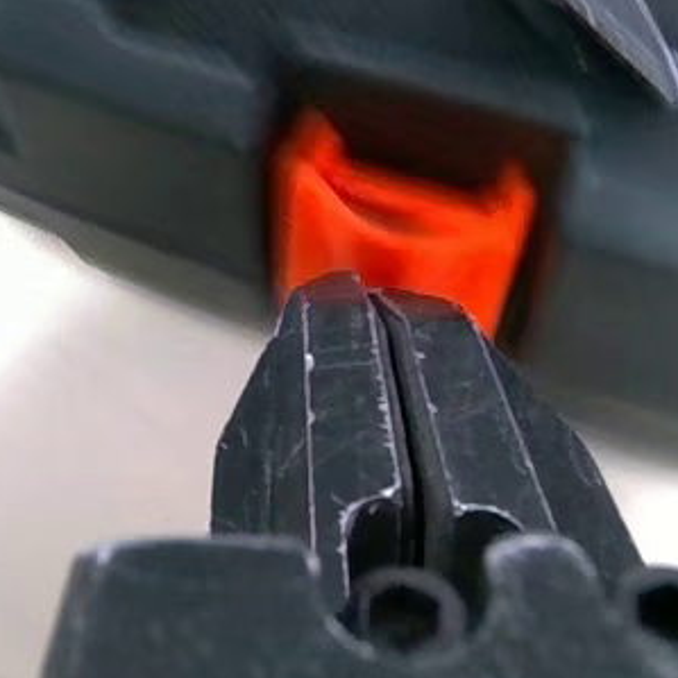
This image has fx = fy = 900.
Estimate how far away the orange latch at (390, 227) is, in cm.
10.6
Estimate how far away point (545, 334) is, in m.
0.105
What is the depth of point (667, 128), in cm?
9.4
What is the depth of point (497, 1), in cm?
9.9
